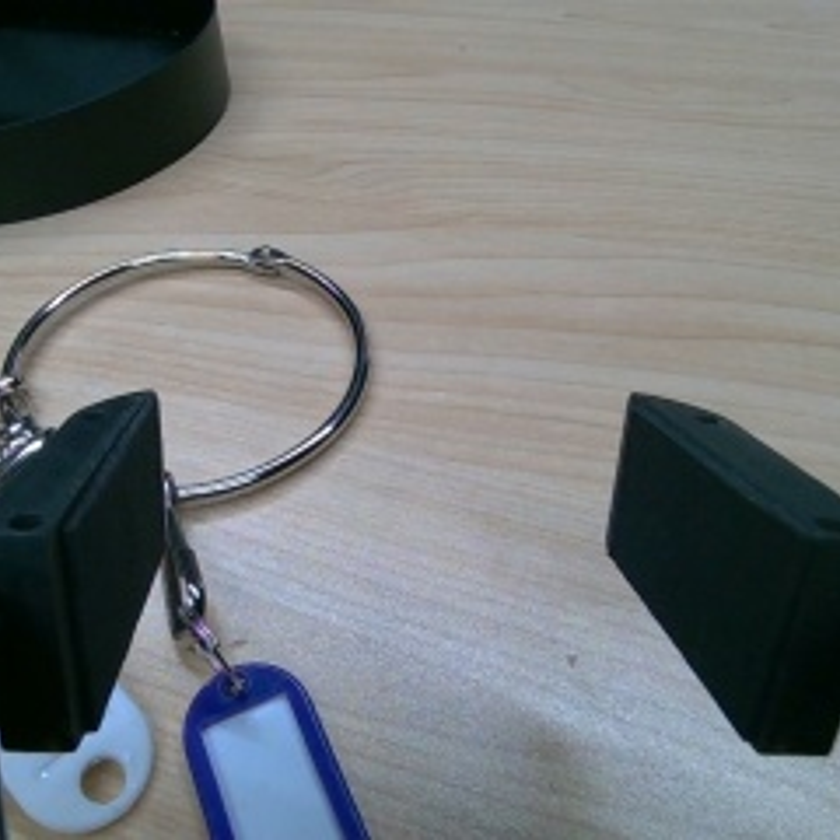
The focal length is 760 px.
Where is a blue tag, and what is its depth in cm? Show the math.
Position in the image: (264, 768)
Endpoints: (198, 794), (327, 740)
Span in the image = √((327 − 198)² + (794 − 740)²) = 140 px
Physical span ≈ 2.1 cm
Depth = focal length × physical span / span in the image = 760 × 2.1 / 140 = 11.4 cm
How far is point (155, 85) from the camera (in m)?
0.232
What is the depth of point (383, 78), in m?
0.283
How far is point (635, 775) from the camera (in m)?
0.116
